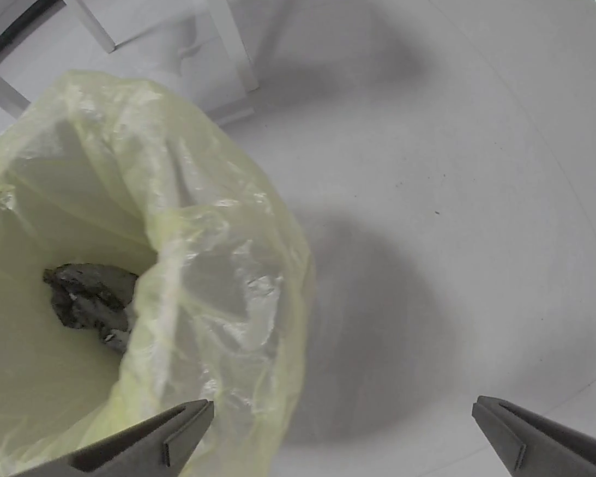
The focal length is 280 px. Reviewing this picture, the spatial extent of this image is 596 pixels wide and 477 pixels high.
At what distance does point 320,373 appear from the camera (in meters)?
0.30

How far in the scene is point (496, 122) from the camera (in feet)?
1.15

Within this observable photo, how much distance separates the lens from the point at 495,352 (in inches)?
10.39

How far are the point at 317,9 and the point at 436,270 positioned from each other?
551mm

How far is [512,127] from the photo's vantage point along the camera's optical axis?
0.34 meters

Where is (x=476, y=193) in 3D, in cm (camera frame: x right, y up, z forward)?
(23.2, 6.3, 32.5)

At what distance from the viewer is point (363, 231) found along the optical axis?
0.34 meters

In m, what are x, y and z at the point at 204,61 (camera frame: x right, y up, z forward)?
(-0.184, 0.336, 0.492)

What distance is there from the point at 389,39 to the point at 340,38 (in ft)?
0.28

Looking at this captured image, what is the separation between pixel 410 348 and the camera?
0.29 metres

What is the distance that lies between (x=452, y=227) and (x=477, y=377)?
0.18 m

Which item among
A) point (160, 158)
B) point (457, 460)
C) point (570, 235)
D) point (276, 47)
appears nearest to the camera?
point (160, 158)

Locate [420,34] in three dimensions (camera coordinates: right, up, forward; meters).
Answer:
(0.210, 0.381, 0.429)

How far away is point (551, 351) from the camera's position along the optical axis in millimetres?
247

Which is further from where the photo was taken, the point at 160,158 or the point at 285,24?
the point at 285,24

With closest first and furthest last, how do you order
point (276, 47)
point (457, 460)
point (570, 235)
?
point (457, 460) < point (570, 235) < point (276, 47)

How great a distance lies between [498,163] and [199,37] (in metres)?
0.61

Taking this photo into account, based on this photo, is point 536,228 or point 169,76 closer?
point 536,228

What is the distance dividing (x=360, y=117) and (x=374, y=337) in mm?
302

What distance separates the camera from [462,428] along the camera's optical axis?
0.25 meters

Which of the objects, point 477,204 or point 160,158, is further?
point 477,204

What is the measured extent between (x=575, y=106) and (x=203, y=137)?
606 mm

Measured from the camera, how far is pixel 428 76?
395mm
